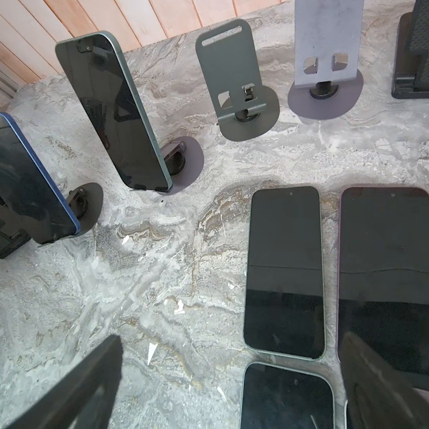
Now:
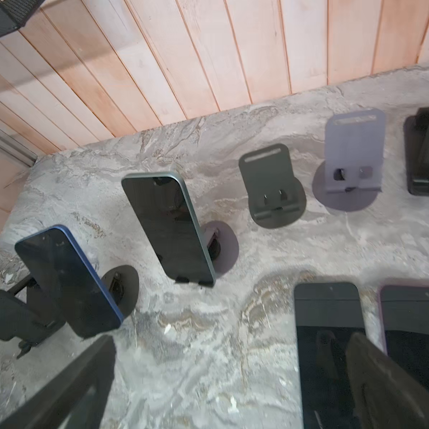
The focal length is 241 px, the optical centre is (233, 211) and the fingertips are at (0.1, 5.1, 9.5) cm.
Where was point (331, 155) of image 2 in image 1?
[302, 43]
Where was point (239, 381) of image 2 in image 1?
[189, 285]
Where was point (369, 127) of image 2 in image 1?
[345, 4]
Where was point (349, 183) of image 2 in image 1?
[321, 77]
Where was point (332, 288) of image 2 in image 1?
[292, 194]
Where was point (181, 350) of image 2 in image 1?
[136, 259]
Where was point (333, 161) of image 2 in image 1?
[304, 51]
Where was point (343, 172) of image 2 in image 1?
[315, 64]
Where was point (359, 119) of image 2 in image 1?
out of view
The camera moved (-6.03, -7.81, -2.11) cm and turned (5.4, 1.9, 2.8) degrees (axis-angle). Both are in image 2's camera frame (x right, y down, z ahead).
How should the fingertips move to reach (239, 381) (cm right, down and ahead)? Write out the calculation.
In image 1: (189, 285)
Lens distortion: small, but non-square pixels can throw off triangulation
Depth by eye ≈ 27.5 cm
Right of the camera ≈ 0.8 cm
Down from the camera ≈ 18.1 cm
Offset = (right, down, depth) − fingertips = (0.8, 18.1, 27.5) − (0.1, 5.1, 9.5) = (0.7, 13.0, 18.0) cm
Would closing now pinch that exact spot? no
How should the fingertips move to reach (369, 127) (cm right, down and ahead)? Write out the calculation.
In image 1: (345, 4)
Lens distortion: small
Corrected for the turn = (345, 4) rotated by (-5.4, -1.9, -2.8) degrees = (319, 39)
Parallax in y = 39 − 127 = -88 px
Pixels from centre = 39 − 211 = -172 px
Depth = (focal length × move down − pixels from centre × move ahead) ÷ parallax = (241 × (-7.81) − (-172) × (-2.11)) ÷ (-88) = (-1882.21 − 362.92) ÷ (-88) = -2245.13 ÷ (-88) = 25.5 cm
Right of the camera ≈ 14.5 cm
Down from the camera ≈ -8.3 cm
Offset = (right, down, depth) − fingertips = (14.5, -8.3, 25.5) − (0.1, 5.1, 9.5) = (14.4, -13.4, 16.0) cm
Would closing now pinch that exact spot? no
